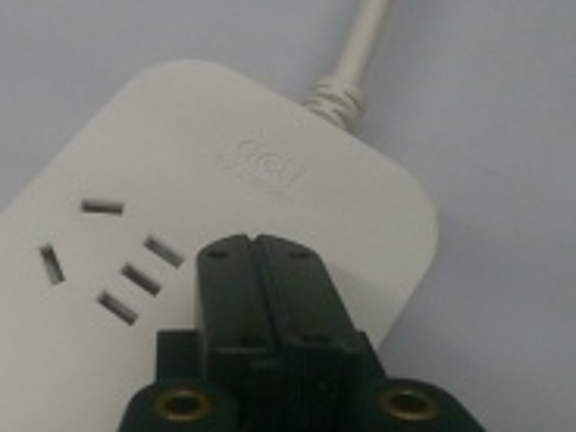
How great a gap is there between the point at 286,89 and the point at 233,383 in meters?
0.111

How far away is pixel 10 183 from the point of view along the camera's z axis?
0.152m

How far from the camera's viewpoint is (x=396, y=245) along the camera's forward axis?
0.120 meters

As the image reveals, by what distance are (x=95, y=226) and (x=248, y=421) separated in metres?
0.054

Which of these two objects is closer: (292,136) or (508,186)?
(292,136)

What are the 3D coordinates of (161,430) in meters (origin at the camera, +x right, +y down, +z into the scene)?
(-0.012, 0.021, 0.065)

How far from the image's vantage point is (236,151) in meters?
0.125

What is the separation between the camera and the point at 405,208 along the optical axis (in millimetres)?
123

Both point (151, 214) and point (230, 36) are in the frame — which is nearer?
point (151, 214)

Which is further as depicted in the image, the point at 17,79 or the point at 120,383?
the point at 17,79

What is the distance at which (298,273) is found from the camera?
0.292ft

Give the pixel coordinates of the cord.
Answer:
(377,10)

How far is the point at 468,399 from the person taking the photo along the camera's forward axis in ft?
0.465

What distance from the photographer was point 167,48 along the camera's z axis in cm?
17.4

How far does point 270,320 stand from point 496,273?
0.292ft

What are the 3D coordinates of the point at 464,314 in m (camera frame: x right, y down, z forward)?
(0.036, 0.021, 0.150)

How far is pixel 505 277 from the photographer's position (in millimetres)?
155

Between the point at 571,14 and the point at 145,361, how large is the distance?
0.148m
